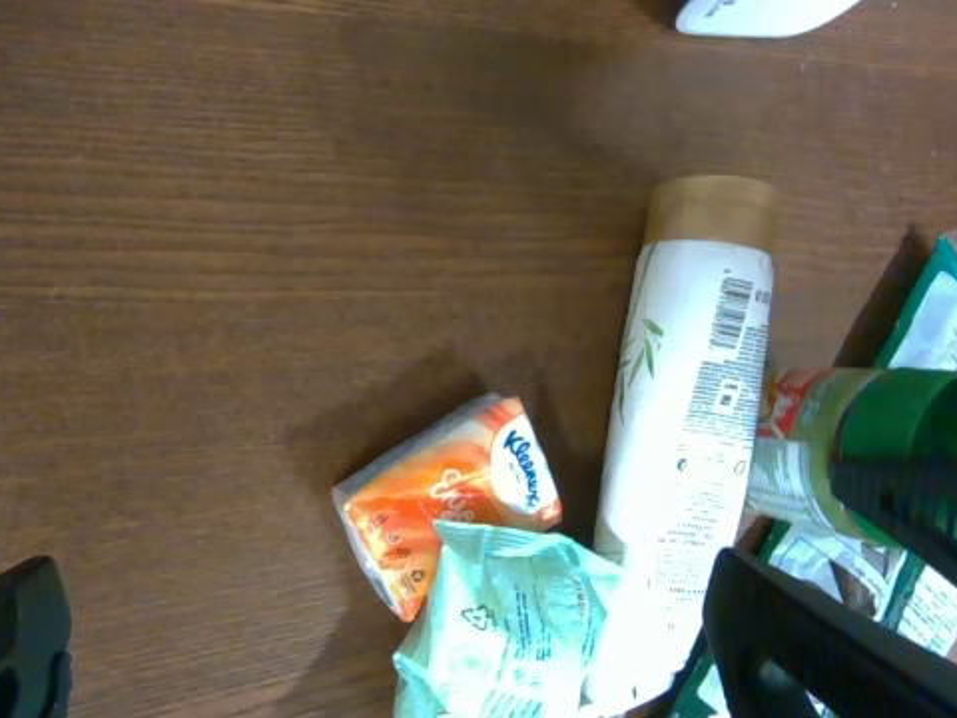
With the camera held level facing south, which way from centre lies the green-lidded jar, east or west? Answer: west
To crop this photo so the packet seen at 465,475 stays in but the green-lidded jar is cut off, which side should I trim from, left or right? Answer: right
